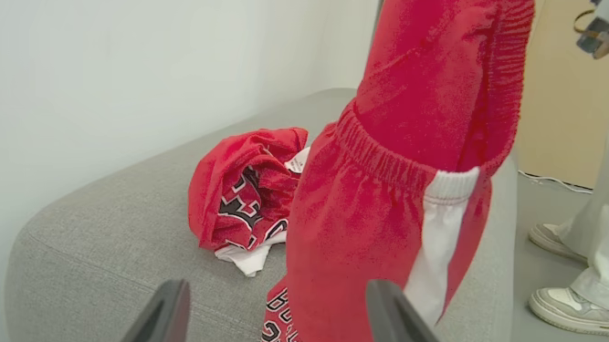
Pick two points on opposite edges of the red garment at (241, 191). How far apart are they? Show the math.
Physical size ≈ 10.1 cm
Edges: (231, 245), (254, 131)
Size in pixels = sqrt((254 - 231)^2 + (245 - 131)^2) = 116 px
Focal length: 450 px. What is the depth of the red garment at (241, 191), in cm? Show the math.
Distance = focal length * physical size / size in pixels = 450 * 10.1 / 116 = 39.2 cm
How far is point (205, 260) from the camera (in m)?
0.42
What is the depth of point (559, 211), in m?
1.38
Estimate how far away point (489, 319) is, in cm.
41.1
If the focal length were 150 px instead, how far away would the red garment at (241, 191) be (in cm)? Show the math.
Distance = focal length * physical size / size in pixels = 150 * 10.1 / 116 = 13.1 cm
